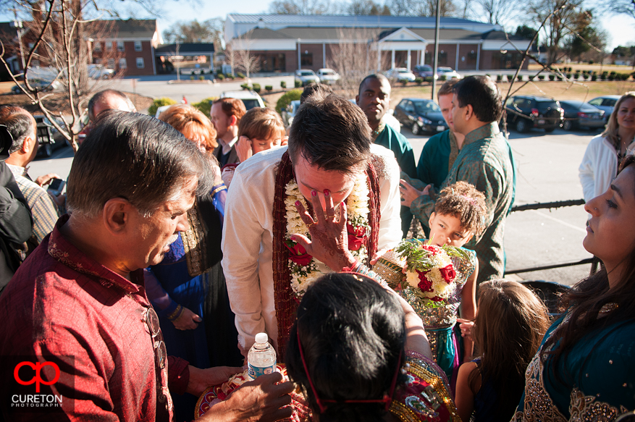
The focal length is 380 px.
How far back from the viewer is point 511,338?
6.14ft

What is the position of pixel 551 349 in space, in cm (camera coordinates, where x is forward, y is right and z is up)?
(142, 87, -51)

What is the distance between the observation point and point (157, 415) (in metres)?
1.42

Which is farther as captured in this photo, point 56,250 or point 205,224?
point 205,224

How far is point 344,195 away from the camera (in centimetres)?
191

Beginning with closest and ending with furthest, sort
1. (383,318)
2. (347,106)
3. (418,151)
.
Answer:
(383,318) → (347,106) → (418,151)

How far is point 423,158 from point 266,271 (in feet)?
7.86

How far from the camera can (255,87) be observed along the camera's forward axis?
3206 centimetres

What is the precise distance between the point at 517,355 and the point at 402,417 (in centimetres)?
98

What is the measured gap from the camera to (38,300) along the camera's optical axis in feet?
3.51

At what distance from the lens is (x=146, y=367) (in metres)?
1.29

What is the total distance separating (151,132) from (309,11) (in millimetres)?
71495

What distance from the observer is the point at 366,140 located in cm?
179

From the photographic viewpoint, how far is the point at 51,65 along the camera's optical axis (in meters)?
4.67

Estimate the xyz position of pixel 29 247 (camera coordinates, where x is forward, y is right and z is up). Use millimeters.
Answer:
(2762, -2083, -262)

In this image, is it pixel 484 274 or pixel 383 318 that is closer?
pixel 383 318

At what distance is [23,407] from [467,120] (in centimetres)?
312

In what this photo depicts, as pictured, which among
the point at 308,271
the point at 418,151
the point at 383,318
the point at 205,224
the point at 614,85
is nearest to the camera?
the point at 383,318

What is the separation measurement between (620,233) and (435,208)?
1358 mm

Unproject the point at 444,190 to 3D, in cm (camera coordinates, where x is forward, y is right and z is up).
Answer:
(265, 88, 15)

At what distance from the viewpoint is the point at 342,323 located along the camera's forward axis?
105 centimetres

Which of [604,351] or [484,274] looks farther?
[484,274]

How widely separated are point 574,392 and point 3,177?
327cm
